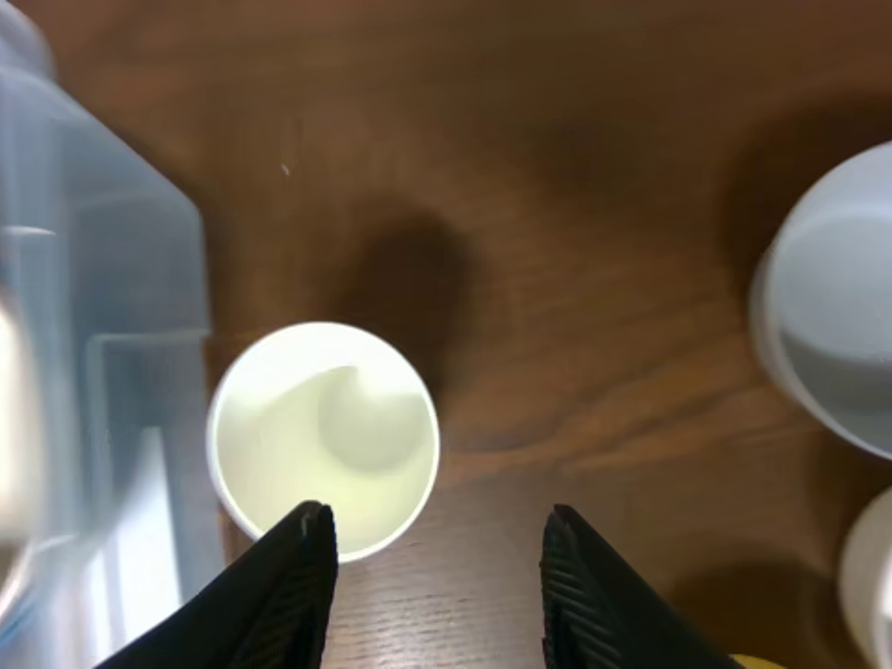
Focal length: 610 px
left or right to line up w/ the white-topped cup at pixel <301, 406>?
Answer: left
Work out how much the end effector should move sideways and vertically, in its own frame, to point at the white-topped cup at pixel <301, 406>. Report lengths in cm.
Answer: 5.2 cm to the left, 5.6 cm down
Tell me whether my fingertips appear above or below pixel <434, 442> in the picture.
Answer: below
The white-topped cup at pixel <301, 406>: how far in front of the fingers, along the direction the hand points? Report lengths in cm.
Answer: 13.4 cm
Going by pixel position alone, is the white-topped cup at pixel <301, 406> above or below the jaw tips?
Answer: above
